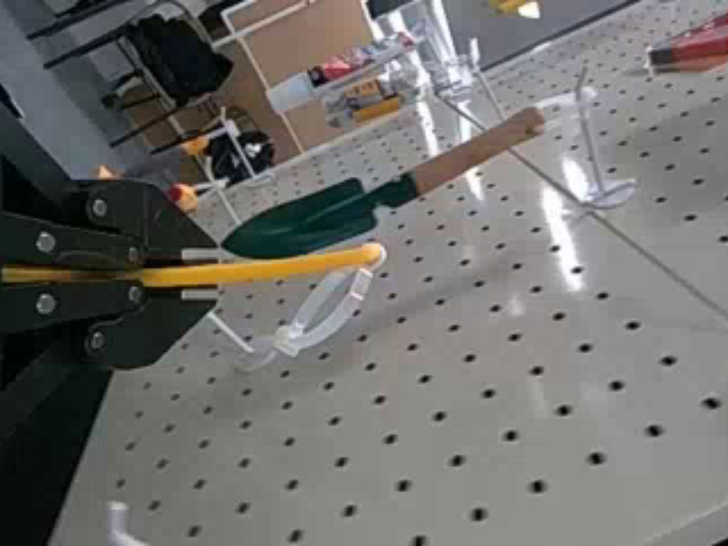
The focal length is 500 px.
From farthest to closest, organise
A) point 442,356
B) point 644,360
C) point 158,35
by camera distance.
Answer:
point 158,35 → point 442,356 → point 644,360

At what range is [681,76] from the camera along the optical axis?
433 mm

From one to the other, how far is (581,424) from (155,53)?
311.1cm

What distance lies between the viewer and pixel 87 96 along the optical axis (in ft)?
9.902

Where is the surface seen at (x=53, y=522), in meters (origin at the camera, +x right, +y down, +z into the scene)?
(-0.207, 0.167, 0.353)

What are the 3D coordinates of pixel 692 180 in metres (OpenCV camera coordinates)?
(0.228, -0.064, 0.320)

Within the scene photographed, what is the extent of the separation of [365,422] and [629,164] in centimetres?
27.8

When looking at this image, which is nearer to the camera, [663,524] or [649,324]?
[663,524]

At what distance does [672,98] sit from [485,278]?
259 mm

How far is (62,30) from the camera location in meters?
3.028

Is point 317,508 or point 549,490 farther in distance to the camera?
point 317,508

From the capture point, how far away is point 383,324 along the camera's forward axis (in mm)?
341

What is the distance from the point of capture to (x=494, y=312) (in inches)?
12.05

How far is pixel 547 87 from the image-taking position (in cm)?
53.8

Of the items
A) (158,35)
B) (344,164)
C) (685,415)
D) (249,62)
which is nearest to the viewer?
(685,415)

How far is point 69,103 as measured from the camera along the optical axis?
2.824 meters

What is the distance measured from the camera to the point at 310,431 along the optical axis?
29.5 cm

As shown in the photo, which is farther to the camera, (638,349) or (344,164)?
(344,164)

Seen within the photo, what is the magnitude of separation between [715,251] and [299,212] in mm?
252

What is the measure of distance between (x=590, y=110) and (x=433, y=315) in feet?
0.921

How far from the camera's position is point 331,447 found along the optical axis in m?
0.279

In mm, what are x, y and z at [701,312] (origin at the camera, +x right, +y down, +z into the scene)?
(177, 21, 241)

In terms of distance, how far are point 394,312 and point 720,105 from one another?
1.035ft
